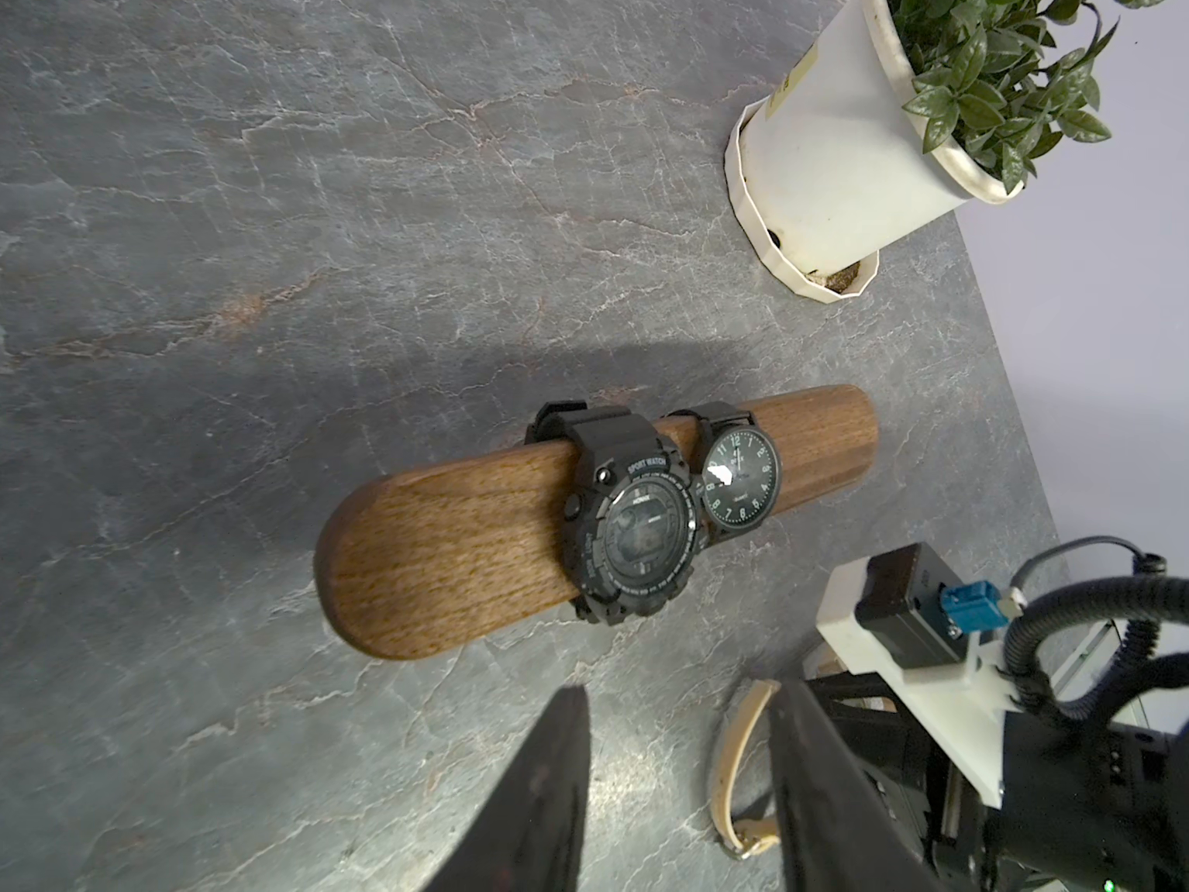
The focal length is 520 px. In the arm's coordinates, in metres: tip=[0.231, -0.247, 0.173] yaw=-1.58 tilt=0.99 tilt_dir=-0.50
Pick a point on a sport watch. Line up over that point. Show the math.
Sport watch: pixel (629, 545)
Where the gripper would land: (448, 670)
Gap right in the image ≈ 0.027 m
Gap up in the image ≈ 0.038 m
Image right, in the arm's axes = (cos(yaw), sin(yaw)) = (cos(-1.58), sin(-1.58)) = (-0.009, -1.000)
Image up, in the arm's axes = (-sin(yaw), cos(yaw)) = (1.000, -0.009)
Move = gap right × image right + gap up × image up = 0.027 × (-0.009, -1.000) + 0.038 × (1.000, -0.009) = (0.038, -0.027) m
New position = tip + move = (0.231, -0.247) + (0.038, -0.027) = (0.269, -0.274) m
Distance to move = √(0.038² + (-0.027)²) = 0.047 m
Already lined up (within 0.02 m)? 0.047 ≥ 0.02, so no
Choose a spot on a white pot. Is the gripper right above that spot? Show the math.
White pot: pixel (842, 183)
Where the gripper would land: (448, 670)
Gap right in the image ≈ 0.183 m
Gap up in the image ≈ 0.266 m
Image right, in the arm's axes = (cos(yaw), sin(yaw)) = (cos(-1.58), sin(-1.58)) = (-0.009, -1.000)
Image up, in the arm's axes = (-sin(yaw), cos(yaw)) = (1.000, -0.009)
Move = gap right × image right + gap up × image up = 0.183 × (-0.009, -1.000) + 0.266 × (1.000, -0.009) = (0.264, -0.185) m
New position = tip + move = (0.231, -0.247) + (0.264, -0.185) = (0.495, -0.432) m
Distance to move = √(0.264² + (-0.185)²) = 0.322 m
Lined up (within 0.02 m)? 0.322 ≥ 0.02, so no
